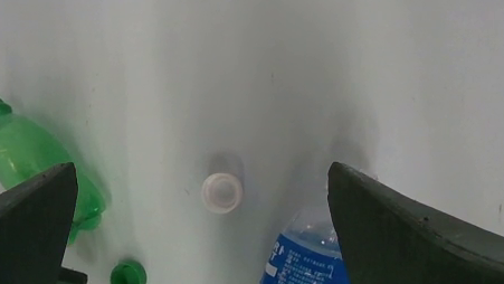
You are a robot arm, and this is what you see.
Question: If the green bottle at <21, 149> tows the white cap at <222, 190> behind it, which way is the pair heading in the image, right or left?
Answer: Left

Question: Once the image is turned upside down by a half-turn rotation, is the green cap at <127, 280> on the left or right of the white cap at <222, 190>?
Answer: Right

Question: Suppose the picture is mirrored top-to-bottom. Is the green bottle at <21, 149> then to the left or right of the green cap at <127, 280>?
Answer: Left

